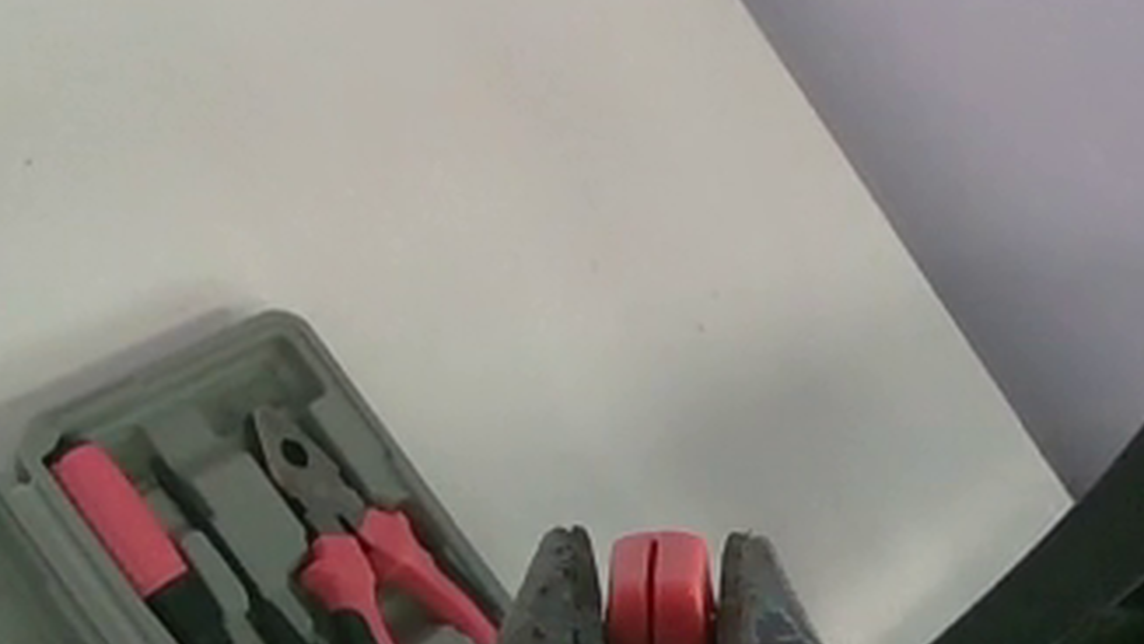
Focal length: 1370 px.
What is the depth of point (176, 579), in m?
0.448
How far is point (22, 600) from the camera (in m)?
0.426
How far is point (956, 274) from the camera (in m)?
0.871
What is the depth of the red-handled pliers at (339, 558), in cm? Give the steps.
Actual span: about 4.5 cm
Edges: (302, 589), (397, 511)
Span in the image = sqrt((397 - 302)^2 + (589 - 511)^2) = 123 px
Depth = focal length * actual span / span in the image = 1370 * 4.5 / 123 = 50.1 cm
